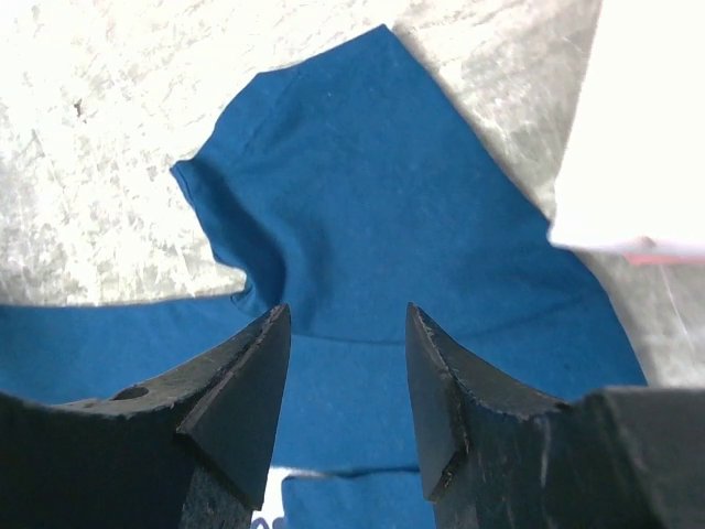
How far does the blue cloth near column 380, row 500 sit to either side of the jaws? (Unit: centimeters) Maybe 1.7cm to the right.
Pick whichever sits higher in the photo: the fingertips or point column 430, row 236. In the photo, point column 430, row 236 appears higher than the fingertips.
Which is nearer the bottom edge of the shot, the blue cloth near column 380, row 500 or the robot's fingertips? The blue cloth near column 380, row 500 is nearer the bottom of the shot than the robot's fingertips.
